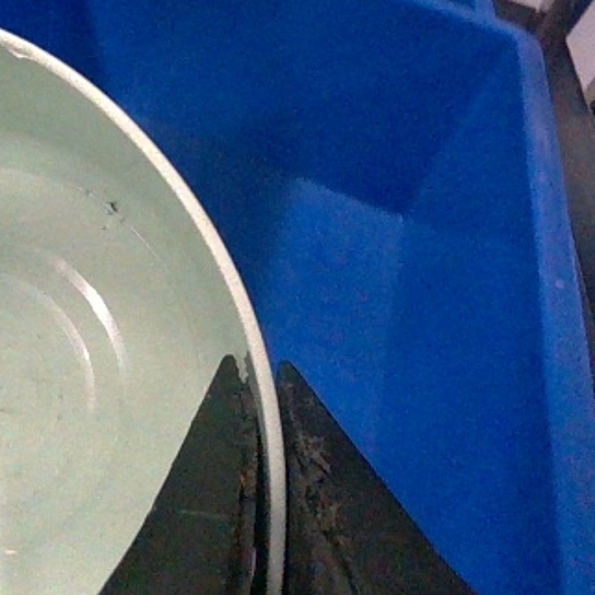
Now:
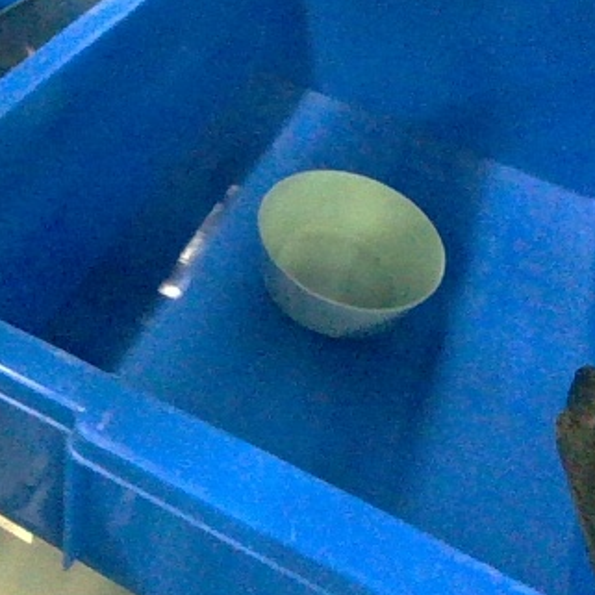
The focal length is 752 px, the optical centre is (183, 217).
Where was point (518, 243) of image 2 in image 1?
[318, 269]
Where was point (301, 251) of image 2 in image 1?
hidden
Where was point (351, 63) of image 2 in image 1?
[146, 76]
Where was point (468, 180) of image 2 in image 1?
[270, 200]
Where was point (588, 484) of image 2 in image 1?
on the gripper
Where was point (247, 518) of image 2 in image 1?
out of view
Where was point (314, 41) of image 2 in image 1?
[105, 52]
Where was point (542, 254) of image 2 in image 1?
[342, 279]
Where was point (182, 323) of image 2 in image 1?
out of view
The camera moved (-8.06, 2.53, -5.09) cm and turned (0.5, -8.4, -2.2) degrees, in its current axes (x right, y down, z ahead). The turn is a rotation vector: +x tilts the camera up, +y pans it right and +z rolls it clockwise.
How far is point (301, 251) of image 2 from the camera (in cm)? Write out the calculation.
Same point in image 1: hidden, so can't triangulate
Depth by eye ≈ 51.1 cm
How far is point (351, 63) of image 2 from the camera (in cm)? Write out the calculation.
Same point in image 1: (146, 76)
Lens distortion: small
Corrected for the turn = (146, 76) rotated by (-0.5, 8.4, 2.2) degrees = (262, 83)
Shift in x = 262 − 351 = -89 px
Pixels from centre = 262 − 183 = 79 px
Depth = (focal length × move right − pixels from centre × move ahead) ÷ shift = (752 × (-8.06) − 79 × (-5.09)) ÷ (-89) = (-6061.12 − (-402.11)) ÷ (-89) = -5659.01 ÷ (-89) = 63.6 cm
